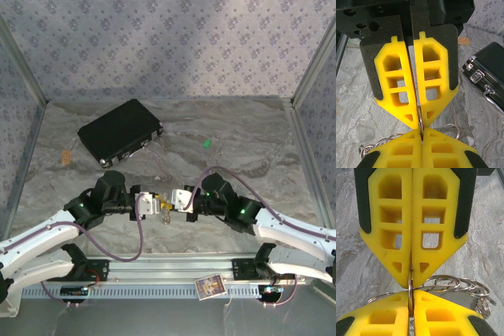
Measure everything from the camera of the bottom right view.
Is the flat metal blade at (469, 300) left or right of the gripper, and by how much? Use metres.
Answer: Something like 0.084 metres right.
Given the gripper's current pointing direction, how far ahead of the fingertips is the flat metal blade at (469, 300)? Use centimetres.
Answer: 10.4 centimetres from the fingertips.
